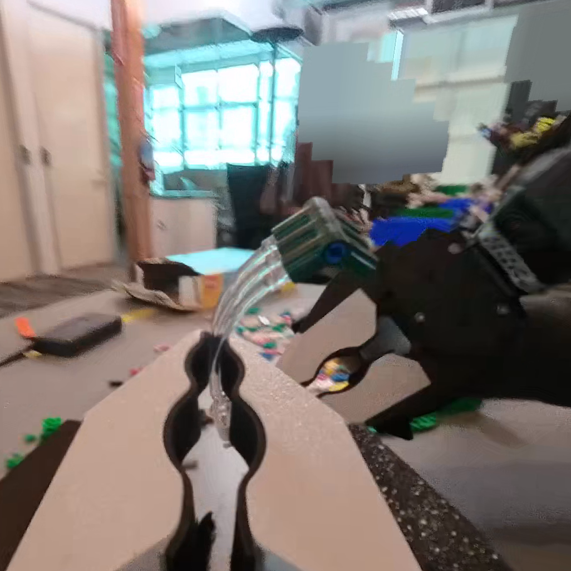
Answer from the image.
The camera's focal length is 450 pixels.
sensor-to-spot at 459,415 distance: 43 cm
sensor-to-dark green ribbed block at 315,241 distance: 11 cm
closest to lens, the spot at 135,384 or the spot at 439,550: The spot at 439,550
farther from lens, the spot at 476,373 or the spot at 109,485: The spot at 476,373
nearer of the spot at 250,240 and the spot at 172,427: The spot at 172,427
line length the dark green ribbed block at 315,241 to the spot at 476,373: 17 cm
